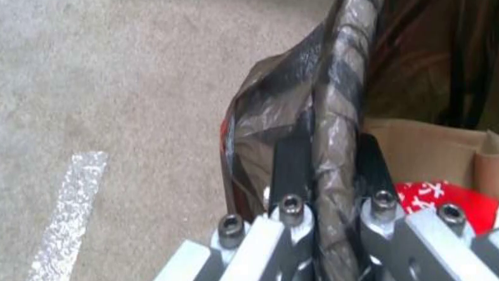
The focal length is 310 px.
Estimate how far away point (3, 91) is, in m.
0.45
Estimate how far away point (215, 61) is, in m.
0.53
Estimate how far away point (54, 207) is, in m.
0.40
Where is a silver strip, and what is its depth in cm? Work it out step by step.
Position in the image: (53, 244)
Opposite edges: (41, 244), (77, 257)
Size in pixels = √((77 - 41)² + (257 - 244)²) = 38 px
Physical size ≈ 4.6 cm
Depth = focal length · physical size / size in pixels = 310 · 4.6 / 38 = 37.5 cm
